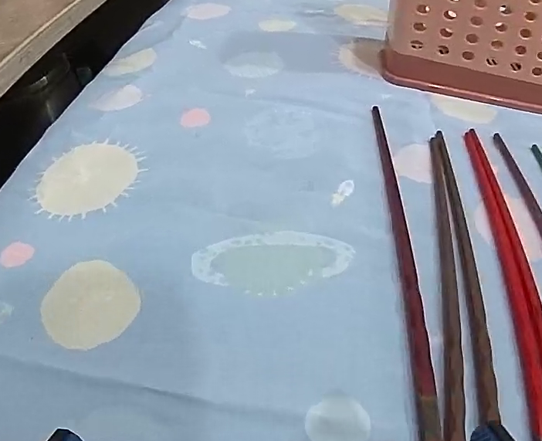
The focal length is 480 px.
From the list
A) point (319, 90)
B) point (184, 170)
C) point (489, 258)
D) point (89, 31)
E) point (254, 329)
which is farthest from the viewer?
point (89, 31)

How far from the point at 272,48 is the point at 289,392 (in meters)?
0.29

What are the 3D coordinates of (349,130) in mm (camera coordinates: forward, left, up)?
(290, -48, 57)

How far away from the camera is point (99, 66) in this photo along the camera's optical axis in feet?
2.02

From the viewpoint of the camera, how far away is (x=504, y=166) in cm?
27.0

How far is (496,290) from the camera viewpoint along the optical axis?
0.672 feet

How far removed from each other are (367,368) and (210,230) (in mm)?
101

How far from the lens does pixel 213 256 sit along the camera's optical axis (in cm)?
21.9

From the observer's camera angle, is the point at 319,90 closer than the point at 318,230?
No

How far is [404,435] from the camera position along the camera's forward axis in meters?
0.16

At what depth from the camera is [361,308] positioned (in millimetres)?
199

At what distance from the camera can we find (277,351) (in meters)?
0.18

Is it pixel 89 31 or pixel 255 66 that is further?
pixel 89 31

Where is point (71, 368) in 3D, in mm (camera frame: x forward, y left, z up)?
(177, 83, -59)

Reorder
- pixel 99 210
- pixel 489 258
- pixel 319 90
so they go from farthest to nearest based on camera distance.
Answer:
pixel 319 90
pixel 99 210
pixel 489 258

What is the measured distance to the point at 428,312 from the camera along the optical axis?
19.7cm

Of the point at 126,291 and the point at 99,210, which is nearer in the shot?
the point at 126,291

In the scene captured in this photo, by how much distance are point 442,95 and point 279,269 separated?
202 millimetres

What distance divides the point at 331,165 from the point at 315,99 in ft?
0.24

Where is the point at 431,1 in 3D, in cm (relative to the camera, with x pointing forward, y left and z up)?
(28.8, -10.8, 15.3)

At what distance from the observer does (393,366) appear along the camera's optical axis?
17.9cm

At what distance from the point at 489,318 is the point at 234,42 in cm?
30.1

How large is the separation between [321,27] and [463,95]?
15.2cm
